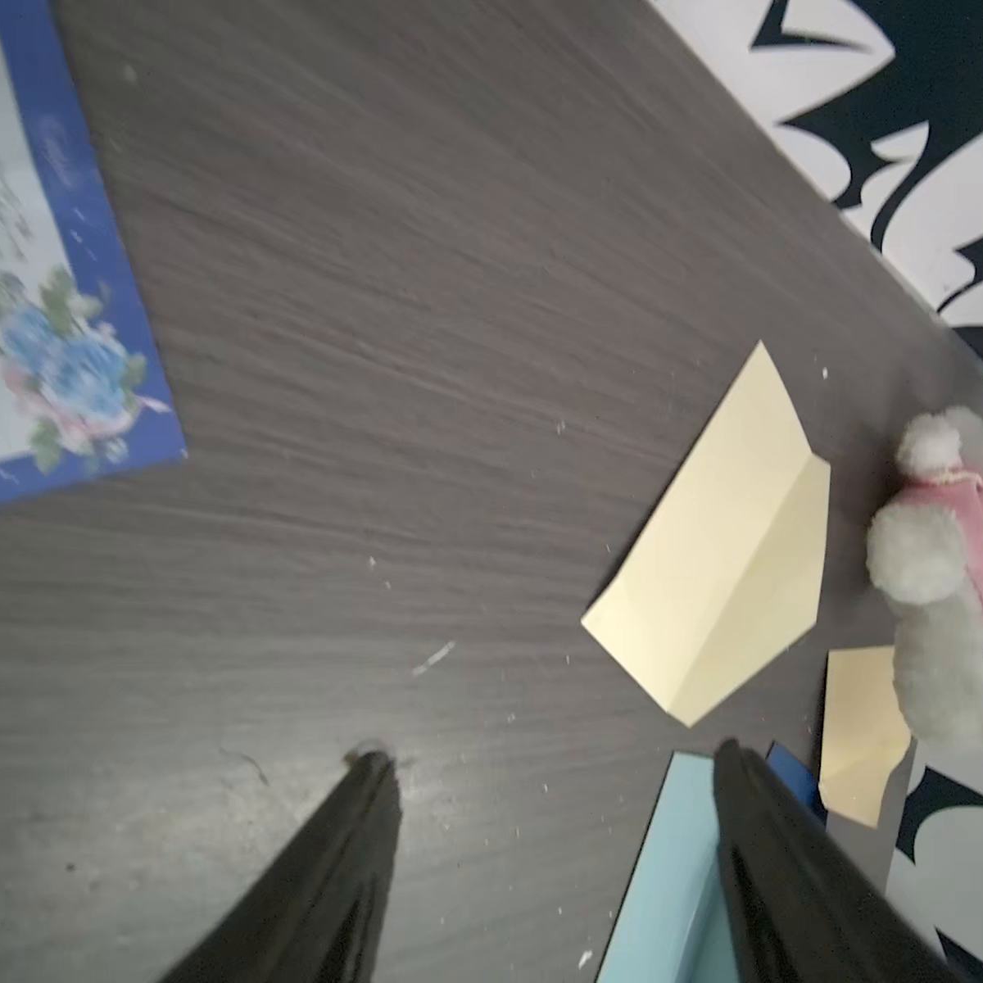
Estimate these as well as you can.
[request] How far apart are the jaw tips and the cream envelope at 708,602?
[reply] 30.1 cm
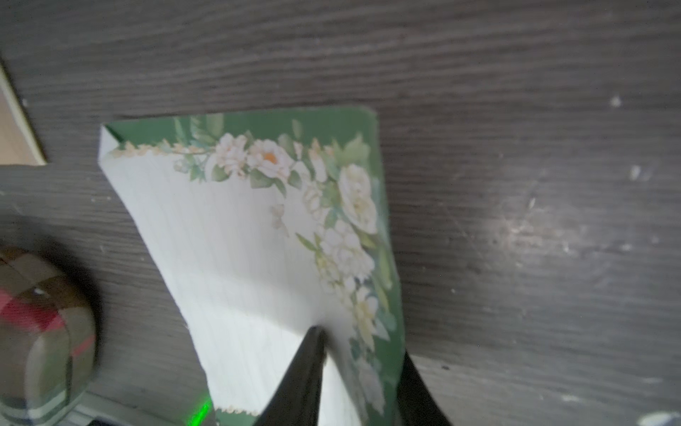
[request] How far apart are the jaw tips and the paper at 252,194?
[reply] 6.5 cm
